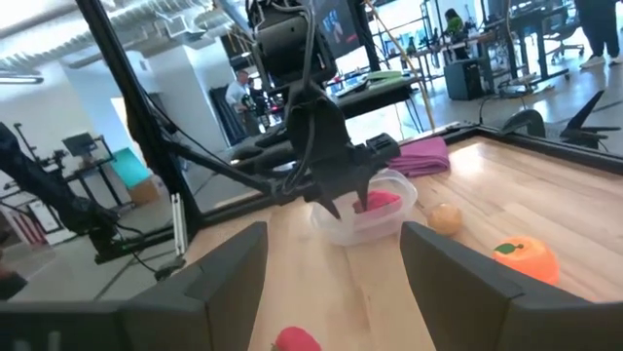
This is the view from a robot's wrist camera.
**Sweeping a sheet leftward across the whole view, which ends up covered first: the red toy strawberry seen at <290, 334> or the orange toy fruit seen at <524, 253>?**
The orange toy fruit.

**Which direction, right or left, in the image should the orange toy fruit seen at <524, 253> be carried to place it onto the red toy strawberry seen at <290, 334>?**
Left.

